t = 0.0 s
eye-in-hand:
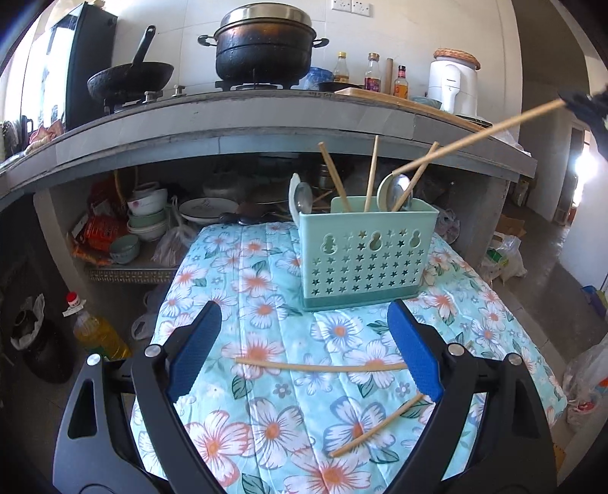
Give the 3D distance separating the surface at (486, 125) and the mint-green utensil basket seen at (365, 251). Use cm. The distance is about 58.2 centimeters.
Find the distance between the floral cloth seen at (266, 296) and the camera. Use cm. Roughly 32.1 centimeters from the viewpoint.
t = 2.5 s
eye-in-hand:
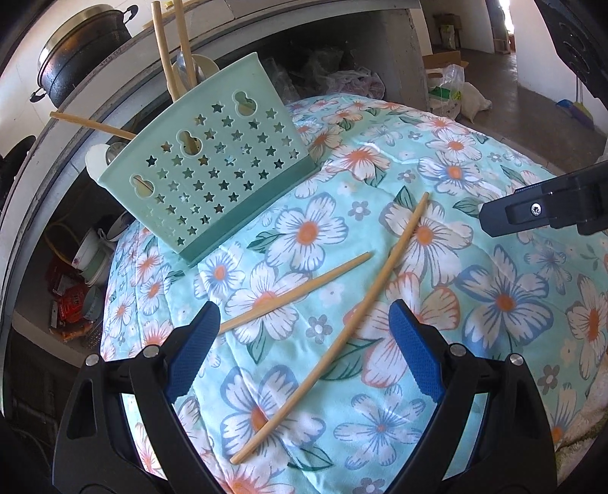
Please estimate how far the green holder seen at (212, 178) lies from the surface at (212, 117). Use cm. That's roughly 5.8 centimeters.
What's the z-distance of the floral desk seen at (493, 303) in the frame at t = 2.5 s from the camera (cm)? Roughly 10.2 centimeters.
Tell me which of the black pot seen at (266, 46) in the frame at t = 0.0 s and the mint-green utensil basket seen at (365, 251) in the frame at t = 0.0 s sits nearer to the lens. The mint-green utensil basket, I think.
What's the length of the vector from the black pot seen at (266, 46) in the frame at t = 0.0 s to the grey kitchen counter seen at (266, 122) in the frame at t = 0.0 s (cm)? ~26.4 centimeters
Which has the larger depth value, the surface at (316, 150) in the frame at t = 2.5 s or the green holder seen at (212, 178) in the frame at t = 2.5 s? I think the surface at (316, 150) in the frame at t = 2.5 s.
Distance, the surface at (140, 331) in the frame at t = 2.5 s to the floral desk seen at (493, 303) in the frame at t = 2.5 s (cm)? Somewhere around 31.0 centimeters.
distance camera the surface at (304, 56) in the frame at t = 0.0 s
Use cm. Around 46.2 centimeters.
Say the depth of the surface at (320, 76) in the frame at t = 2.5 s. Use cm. Approximately 55.3 centimeters.
